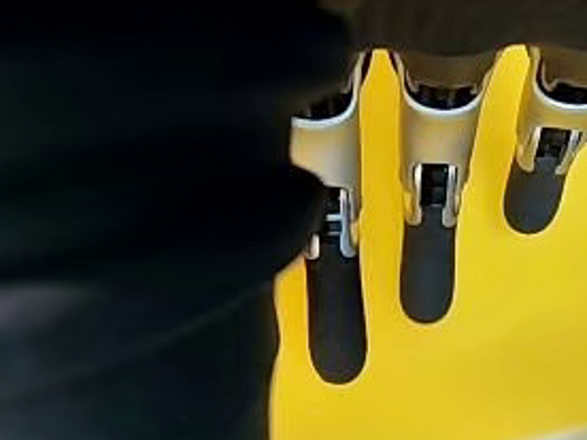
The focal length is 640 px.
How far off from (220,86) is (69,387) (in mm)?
28

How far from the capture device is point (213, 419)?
0.203 ft

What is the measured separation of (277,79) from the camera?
0.180ft

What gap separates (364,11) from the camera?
0.074 metres

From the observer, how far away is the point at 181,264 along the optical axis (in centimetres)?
5.4

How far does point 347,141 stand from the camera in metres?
0.131

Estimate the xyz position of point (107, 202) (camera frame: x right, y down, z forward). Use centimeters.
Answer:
(-1.4, -0.1, 5.1)

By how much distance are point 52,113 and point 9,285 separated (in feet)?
0.046

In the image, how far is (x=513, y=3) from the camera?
2.94 inches

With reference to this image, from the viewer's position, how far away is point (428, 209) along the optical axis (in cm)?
14.6

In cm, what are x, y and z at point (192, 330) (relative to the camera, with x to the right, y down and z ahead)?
(-0.9, 1.0, 5.8)

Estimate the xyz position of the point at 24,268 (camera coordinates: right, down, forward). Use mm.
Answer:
(-20, 4, 51)

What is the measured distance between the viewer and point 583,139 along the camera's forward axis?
12.8 cm

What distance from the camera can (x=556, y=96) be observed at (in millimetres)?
119
